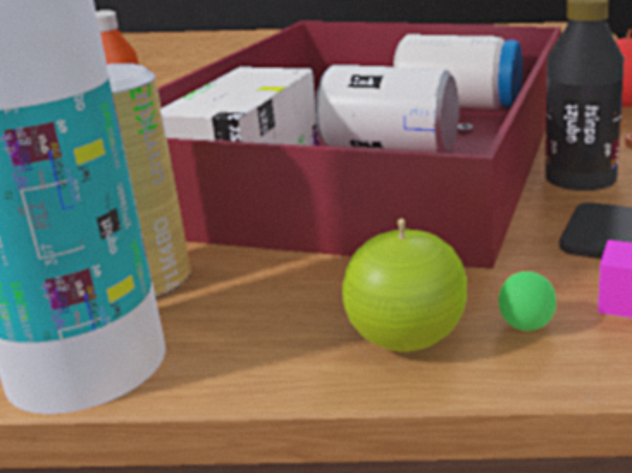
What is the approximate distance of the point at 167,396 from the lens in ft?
1.300

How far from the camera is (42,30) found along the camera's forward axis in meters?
0.326

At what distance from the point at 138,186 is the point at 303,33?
479 millimetres

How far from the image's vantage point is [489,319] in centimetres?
41.8

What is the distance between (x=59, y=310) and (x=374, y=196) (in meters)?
0.191

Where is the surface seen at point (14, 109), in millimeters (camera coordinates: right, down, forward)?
(-119, -53, 331)

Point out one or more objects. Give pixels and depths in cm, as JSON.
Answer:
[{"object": "ball", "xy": [527, 301], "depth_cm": 38.5}, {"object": "block", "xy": [629, 279], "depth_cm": 39.1}, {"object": "can", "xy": [388, 109], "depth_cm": 61.6}]

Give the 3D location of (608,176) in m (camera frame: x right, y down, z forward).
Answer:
(0.226, -0.046, 0.554)

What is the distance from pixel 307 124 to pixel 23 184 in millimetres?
326

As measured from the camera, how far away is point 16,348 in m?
0.383

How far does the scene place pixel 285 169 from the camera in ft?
1.619

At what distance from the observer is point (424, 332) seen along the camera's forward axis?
1.230 ft

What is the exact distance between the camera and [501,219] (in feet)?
1.590

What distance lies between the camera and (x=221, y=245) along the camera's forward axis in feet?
1.775
